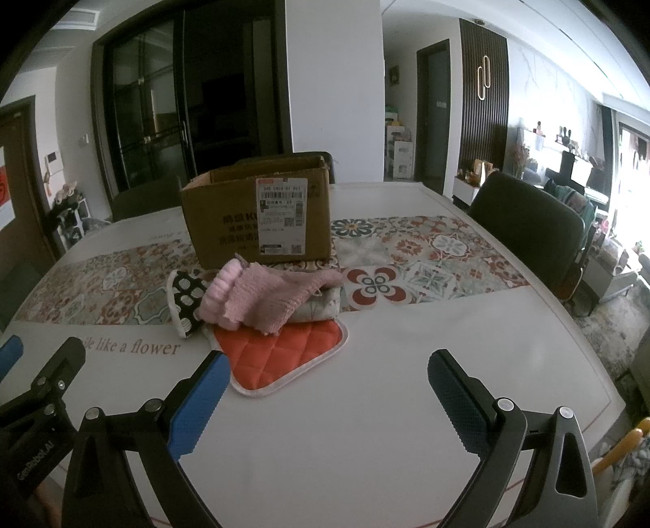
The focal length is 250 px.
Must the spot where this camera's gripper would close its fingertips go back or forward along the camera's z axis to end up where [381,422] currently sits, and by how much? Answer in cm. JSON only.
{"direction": "forward", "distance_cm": 7.5}

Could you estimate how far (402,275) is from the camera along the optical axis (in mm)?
383

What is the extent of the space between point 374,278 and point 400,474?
277 millimetres

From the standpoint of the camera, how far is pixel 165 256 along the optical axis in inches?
18.64

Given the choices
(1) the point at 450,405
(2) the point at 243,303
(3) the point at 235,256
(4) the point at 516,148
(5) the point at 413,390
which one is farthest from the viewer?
(4) the point at 516,148

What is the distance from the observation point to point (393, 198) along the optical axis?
67.3cm

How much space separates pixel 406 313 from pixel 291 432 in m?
0.20

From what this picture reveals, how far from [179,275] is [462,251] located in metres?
0.49

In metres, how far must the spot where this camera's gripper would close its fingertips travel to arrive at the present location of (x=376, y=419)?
0.13

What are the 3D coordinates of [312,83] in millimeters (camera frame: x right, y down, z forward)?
(-101, -1185, 1172)

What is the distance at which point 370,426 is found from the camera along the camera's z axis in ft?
0.66

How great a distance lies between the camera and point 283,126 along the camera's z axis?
1325 millimetres

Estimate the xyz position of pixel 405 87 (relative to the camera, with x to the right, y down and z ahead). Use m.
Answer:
(1.150, -2.897, 2.829)

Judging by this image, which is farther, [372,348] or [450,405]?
[372,348]

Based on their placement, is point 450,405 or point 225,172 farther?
point 225,172

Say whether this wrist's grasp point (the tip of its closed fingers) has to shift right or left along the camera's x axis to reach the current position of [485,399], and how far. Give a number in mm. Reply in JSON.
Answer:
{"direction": "right", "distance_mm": 51}

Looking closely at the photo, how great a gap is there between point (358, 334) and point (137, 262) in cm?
52.5

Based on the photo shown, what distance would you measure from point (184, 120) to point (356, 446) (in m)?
1.94

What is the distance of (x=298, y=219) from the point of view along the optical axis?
371 millimetres

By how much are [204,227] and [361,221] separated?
330mm

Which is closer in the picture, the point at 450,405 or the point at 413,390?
the point at 450,405

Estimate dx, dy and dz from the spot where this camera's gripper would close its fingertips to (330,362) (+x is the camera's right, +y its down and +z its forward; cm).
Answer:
(0.1, 5.4, 13.3)

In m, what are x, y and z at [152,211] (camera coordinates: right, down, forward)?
(-0.685, -0.267, 0.774)

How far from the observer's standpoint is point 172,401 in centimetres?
6.4

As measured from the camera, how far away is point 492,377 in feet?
0.74

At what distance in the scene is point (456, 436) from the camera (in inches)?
7.10

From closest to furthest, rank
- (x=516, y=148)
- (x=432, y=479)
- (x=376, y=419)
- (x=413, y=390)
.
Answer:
(x=432, y=479)
(x=376, y=419)
(x=413, y=390)
(x=516, y=148)
